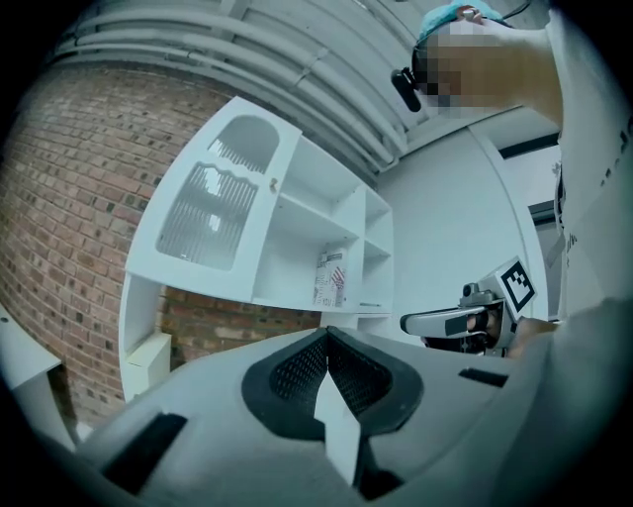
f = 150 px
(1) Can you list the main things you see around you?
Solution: I see a brick wall, a white cabinet, ceiling pipes, a person, a black-and-white square marker and gripper jaws.
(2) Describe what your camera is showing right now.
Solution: A fisheye view looks past gripper jaws towards a white cabinet against a brick wall, with a person on the right beneath a ceiling lined with pipes.
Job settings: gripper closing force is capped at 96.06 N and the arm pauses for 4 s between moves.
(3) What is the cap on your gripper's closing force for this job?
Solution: My gripper's closing force is capped at 96.06 N.
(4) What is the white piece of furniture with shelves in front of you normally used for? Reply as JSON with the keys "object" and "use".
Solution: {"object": "cabinet", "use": "storing and displaying items"}
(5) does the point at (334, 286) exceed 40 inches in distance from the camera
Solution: No
